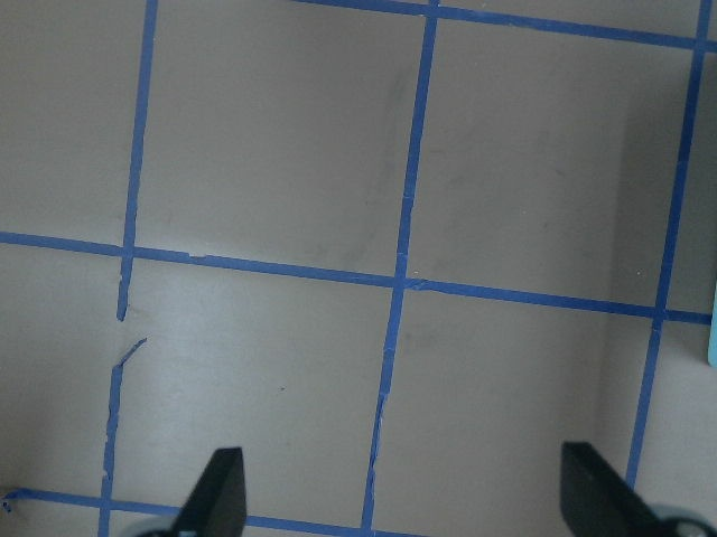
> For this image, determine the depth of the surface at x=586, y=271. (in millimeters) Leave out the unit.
468
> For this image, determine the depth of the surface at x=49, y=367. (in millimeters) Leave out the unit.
475
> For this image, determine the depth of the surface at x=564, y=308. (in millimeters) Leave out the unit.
471
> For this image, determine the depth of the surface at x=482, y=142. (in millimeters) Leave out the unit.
459
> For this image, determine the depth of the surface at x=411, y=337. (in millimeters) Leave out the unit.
473
